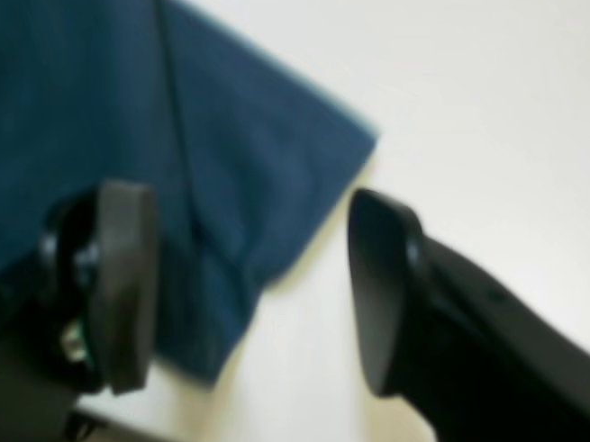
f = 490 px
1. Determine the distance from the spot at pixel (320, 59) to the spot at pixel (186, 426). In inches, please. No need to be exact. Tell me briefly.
approx 5in
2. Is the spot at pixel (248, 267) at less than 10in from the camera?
yep
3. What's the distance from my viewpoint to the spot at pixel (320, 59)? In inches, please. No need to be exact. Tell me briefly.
About 6in from the camera.
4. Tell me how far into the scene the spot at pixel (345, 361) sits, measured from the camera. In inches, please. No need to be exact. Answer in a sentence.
The depth is 7in.
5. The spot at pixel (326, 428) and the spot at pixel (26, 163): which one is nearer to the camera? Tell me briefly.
Looks like the spot at pixel (26, 163).
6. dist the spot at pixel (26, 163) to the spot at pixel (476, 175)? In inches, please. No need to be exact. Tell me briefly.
Estimated: 6in.
